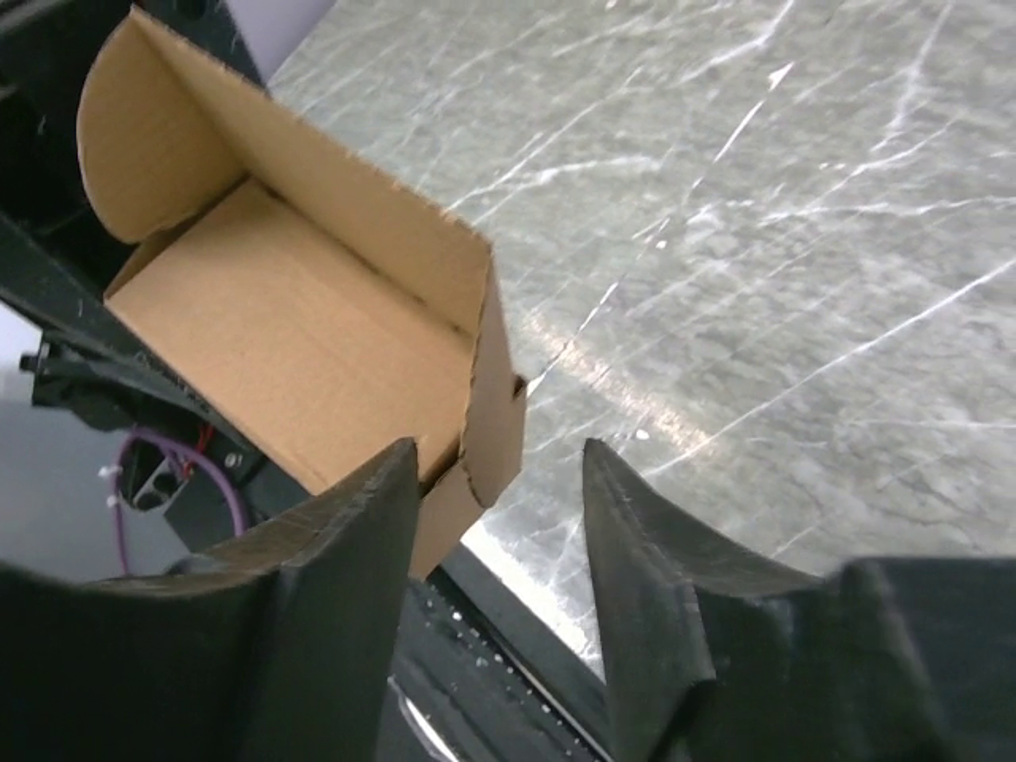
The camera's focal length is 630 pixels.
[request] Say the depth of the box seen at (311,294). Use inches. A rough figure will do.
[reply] 7 inches
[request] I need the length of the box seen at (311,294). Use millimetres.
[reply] 152 millimetres
